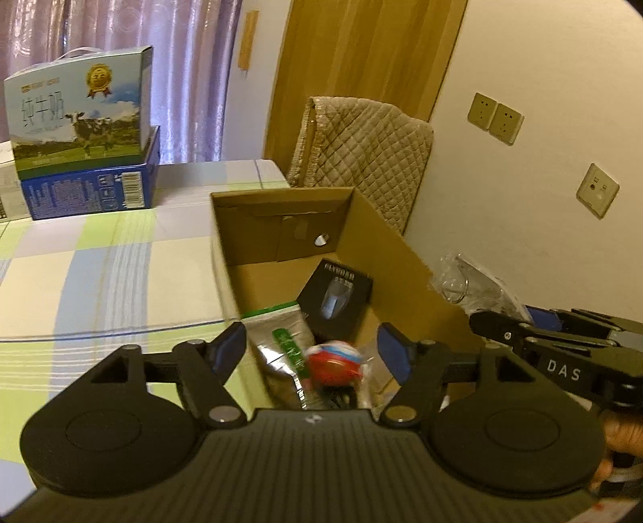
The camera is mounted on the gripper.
The real width of the black product box at pixel (333, 300) is roughly 8.1 centimetres.
Of the black product box at pixel (333, 300) and the blue box at pixel (123, 188), nearest the camera position is the black product box.
The plaid sheet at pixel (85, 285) appears at a camera distance of 35.0 centimetres.
The cardboard box at pixel (79, 113) lies at roughly 33.6 centimetres from the camera.
